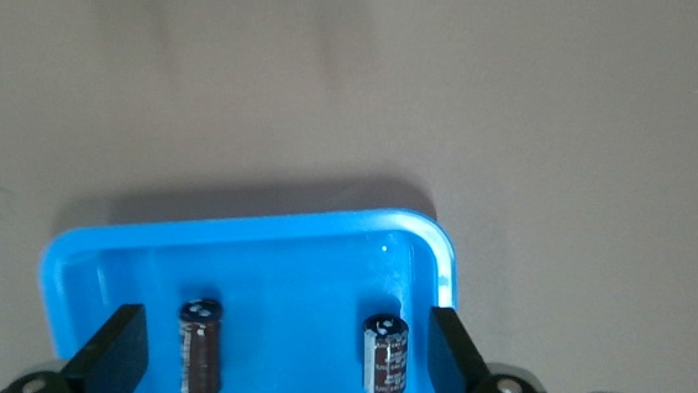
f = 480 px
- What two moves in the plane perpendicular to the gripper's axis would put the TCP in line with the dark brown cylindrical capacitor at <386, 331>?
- right 5 cm and down 7 cm
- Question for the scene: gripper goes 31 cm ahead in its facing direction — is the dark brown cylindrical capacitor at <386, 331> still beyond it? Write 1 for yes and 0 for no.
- 0
